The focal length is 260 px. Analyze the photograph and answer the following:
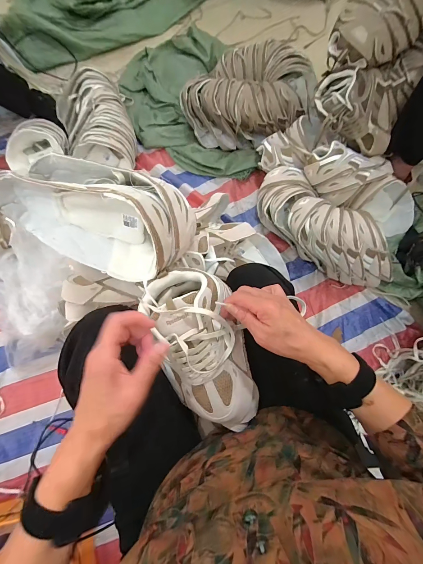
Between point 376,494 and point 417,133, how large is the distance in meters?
1.074

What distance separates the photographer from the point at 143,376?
10.40 inches

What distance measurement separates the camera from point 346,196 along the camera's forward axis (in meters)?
0.768

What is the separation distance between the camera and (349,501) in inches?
7.75

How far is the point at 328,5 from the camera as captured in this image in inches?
49.74

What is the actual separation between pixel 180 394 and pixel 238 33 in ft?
5.173

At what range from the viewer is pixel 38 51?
1.073m

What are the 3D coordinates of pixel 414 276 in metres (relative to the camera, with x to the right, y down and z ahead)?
(0.646, -0.018, 0.825)

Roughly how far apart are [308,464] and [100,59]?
1542mm

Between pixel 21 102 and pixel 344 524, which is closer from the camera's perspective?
pixel 344 524

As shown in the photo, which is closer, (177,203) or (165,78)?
(177,203)

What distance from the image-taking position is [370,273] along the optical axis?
2.546 ft

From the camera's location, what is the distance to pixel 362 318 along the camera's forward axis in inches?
32.14

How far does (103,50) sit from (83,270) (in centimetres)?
126.7

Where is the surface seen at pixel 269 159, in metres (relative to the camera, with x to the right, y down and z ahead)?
(0.194, -0.408, 0.863)

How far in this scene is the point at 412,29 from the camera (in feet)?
1.983

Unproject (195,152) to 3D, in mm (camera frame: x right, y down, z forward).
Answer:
(-56, -466, 937)

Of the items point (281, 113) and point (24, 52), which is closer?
point (281, 113)

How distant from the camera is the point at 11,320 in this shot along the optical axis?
64.8 cm

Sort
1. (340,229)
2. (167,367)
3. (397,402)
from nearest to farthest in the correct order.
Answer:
1. (397,402)
2. (167,367)
3. (340,229)

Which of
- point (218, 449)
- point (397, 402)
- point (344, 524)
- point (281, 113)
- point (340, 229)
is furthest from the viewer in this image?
point (281, 113)

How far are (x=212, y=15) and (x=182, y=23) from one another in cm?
14.6

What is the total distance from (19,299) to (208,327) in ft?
1.816
